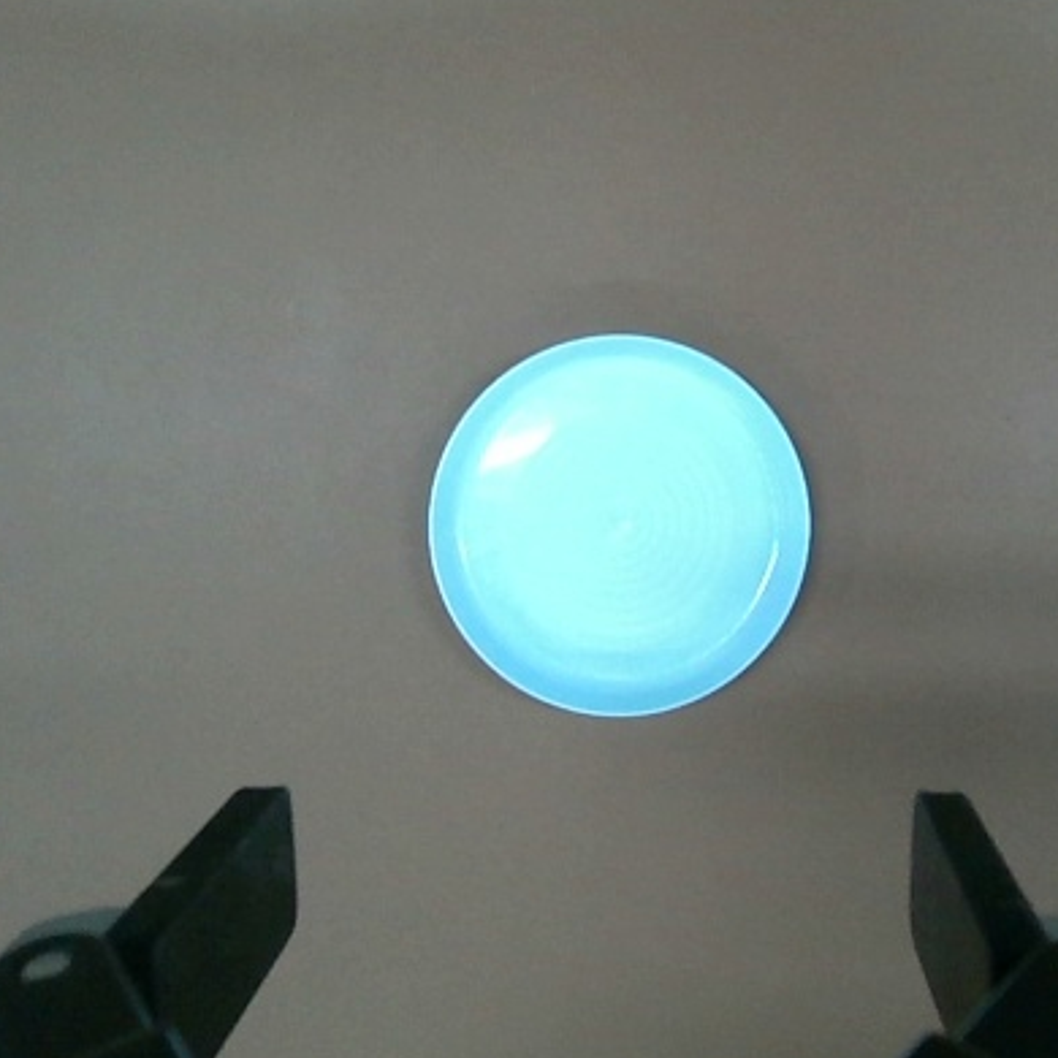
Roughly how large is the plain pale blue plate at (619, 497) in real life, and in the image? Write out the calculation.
Actual size ≈ 18.6 cm
Edge pixels: (486, 659), (754, 391)
Apparent size = sqrt((754 - 486)^2 + (659 - 391)^2) = 379 px
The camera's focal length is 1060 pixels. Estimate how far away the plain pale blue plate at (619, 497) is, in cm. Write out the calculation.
Distance from the camera = focal length * actual size / apparent size = 1060 * 18.6 / 379 = 52.0 cm
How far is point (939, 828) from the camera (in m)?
0.14
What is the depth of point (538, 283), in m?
0.54
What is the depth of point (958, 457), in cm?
53.7
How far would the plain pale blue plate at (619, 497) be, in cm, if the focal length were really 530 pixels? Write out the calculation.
Distance from the camera = focal length * actual size / apparent size = 530 * 18.6 / 379 = 26.0 cm
